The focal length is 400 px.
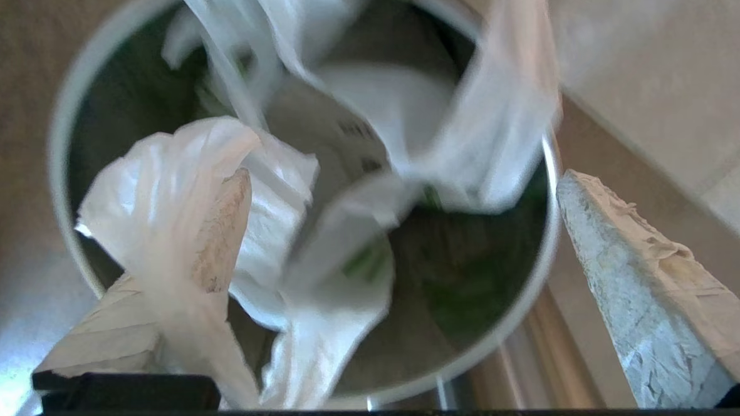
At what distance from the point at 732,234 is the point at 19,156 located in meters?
0.93

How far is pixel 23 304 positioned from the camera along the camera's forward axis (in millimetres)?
568

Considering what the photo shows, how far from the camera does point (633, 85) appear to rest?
45.0 cm

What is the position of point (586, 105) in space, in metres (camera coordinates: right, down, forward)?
(0.249, -0.118, 0.460)

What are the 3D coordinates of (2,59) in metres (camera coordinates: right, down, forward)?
(-0.368, -0.148, 0.407)

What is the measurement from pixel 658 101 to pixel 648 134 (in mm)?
41

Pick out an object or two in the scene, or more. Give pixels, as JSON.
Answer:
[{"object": "bag", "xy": [321, 229]}]

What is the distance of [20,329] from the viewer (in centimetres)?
58.9

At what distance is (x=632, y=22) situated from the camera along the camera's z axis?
415 mm

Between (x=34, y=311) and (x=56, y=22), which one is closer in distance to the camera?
(x=56, y=22)

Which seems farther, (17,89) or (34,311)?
(34,311)

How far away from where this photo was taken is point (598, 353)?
64.2cm

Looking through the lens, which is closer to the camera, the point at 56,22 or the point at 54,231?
the point at 56,22

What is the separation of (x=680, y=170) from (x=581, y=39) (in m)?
0.24

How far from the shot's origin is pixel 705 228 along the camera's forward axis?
0.56m

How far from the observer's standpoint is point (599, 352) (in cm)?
64.4

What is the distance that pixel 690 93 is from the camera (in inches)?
18.05

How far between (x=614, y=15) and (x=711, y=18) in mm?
106
